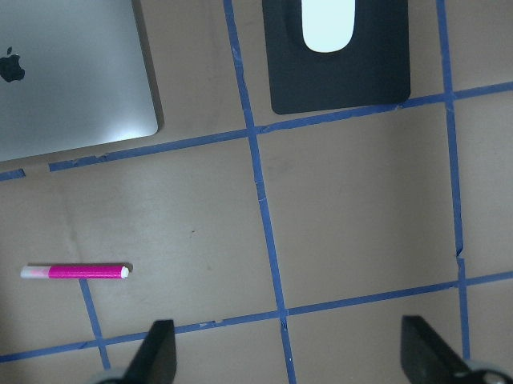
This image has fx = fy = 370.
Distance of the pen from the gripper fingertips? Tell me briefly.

39.3 cm, roughly.

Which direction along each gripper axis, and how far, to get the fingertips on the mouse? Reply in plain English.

To get to the mouse: 6.4 cm to the right, 21.7 cm up and 27.7 cm forward.

